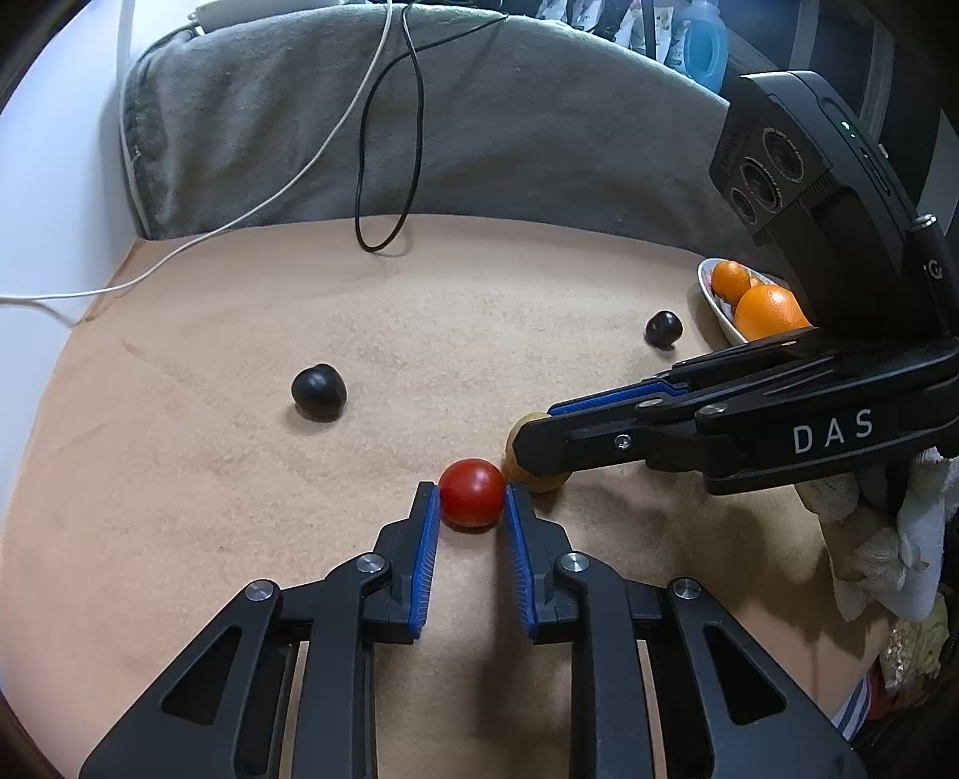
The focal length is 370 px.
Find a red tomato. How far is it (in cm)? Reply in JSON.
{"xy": [471, 485], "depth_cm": 12.0}
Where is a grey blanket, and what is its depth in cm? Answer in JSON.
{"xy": [547, 123], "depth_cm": 23.0}
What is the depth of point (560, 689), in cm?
9.1
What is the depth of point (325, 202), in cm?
25.6
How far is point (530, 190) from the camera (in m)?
0.281
